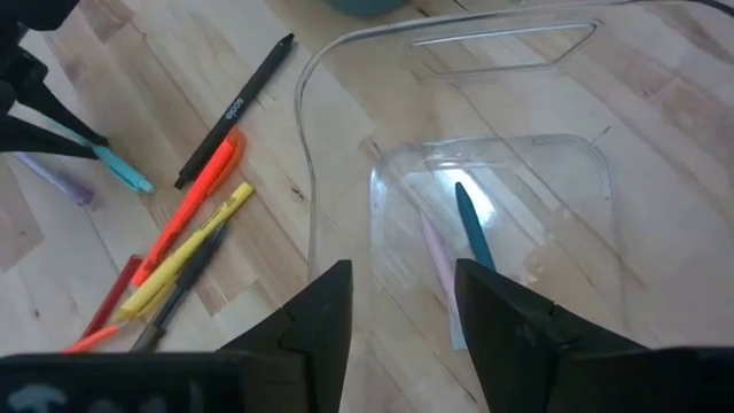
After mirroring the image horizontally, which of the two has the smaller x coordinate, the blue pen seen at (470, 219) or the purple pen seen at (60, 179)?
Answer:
The blue pen
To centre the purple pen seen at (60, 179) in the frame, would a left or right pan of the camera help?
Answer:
Left
